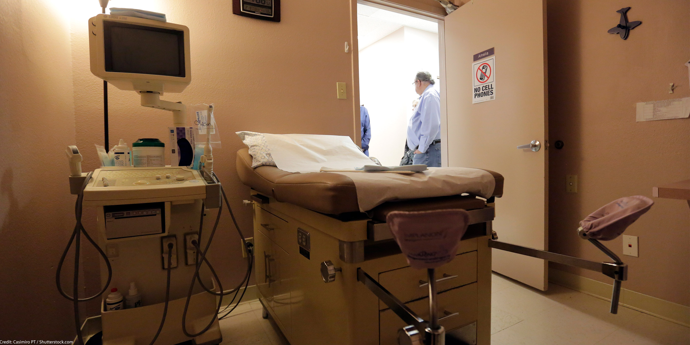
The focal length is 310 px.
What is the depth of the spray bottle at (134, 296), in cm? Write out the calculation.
Endpoints: (133, 281), (132, 308)
Physical size ~ 9.6 cm
Size in the image = sqrt((133 - 132)**2 + (308 - 281)**2) = 27 px
Depth = focal length * physical size / size in the image = 310 * 9.6 / 27 = 110.2 cm
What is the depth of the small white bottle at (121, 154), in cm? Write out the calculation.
Endpoints: (120, 139), (123, 166)
Physical size ~ 10.3 cm
Size in the image = sqrt((123 - 120)**2 + (166 - 139)**2) = 27 px
Depth = focal length * physical size / size in the image = 310 * 10.3 / 27 = 118.3 cm
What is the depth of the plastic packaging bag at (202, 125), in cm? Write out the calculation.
Endpoints: (206, 104), (212, 147)
Physical size ~ 20.5 cm
Size in the image = sqrt((212 - 206)**2 + (147 - 104)**2) = 43 px
Depth = focal length * physical size / size in the image = 310 * 20.5 / 43 = 147.8 cm
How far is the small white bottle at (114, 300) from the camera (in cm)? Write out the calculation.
Endpoints: (114, 287), (114, 310)
Physical size ~ 8.1 cm
Size in the image = 310 - 287 = 23 px
Depth = focal length * physical size / size in the image = 310 * 8.1 / 23 = 109.2 cm
